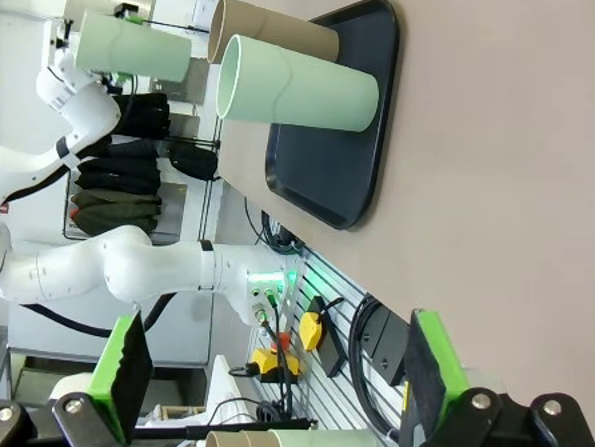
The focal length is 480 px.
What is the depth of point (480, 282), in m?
0.335
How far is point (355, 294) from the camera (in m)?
0.782
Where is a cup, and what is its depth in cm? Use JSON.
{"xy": [270, 83], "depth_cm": 45.3}
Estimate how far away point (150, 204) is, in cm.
426.2
